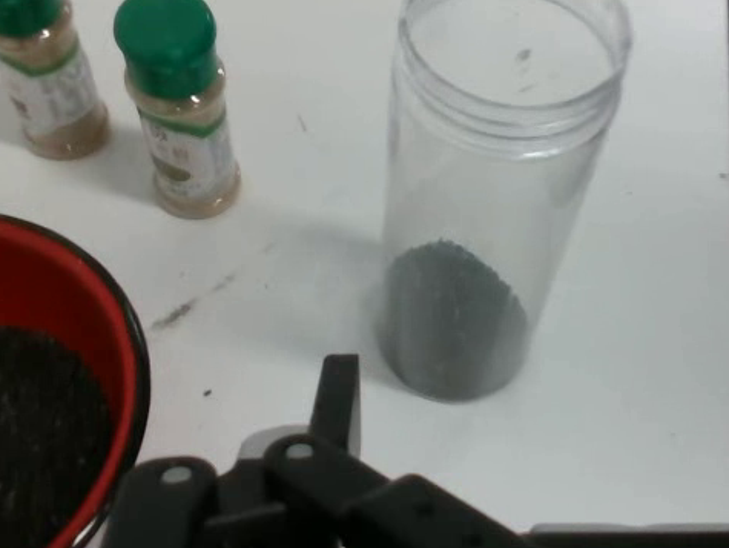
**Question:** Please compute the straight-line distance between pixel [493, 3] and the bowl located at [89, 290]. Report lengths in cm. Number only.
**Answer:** 17.7

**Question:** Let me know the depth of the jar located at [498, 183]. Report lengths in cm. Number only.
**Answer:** 25.9

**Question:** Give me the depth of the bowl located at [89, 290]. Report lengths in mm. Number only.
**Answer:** 336

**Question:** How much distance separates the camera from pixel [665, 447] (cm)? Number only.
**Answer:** 37.0

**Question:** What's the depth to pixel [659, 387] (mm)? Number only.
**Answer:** 384

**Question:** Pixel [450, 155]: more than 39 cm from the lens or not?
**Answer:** No.

